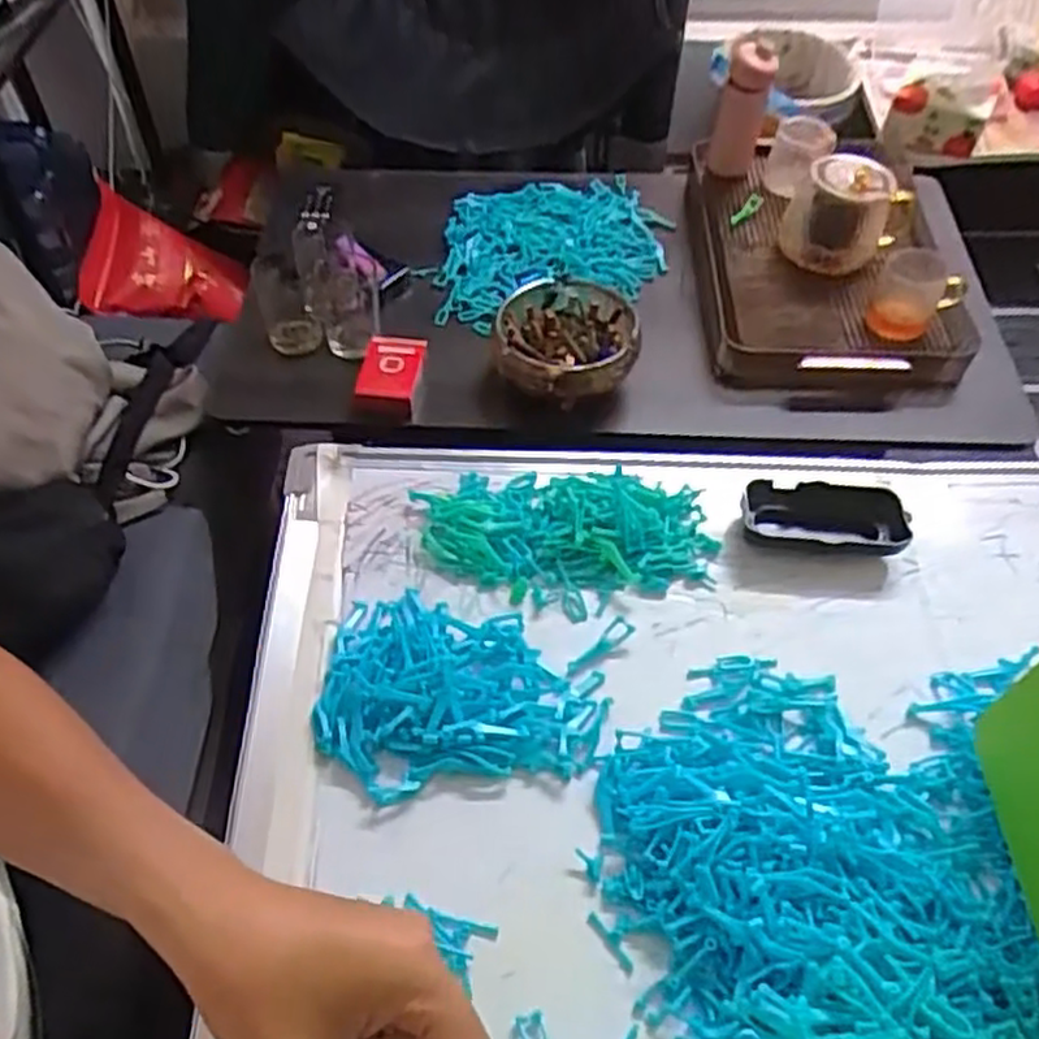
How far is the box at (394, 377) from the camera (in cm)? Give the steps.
Edge pixels: (398, 337), (384, 415)
Actual span ≈ 8.0 cm
Span in the image = √((398 − 384)² + (415 − 337)²) = 79 px
Focal length ≈ 870 px
Depth = focal length × actual span / span in the image = 870 × 8.0 / 79 = 88.1 cm
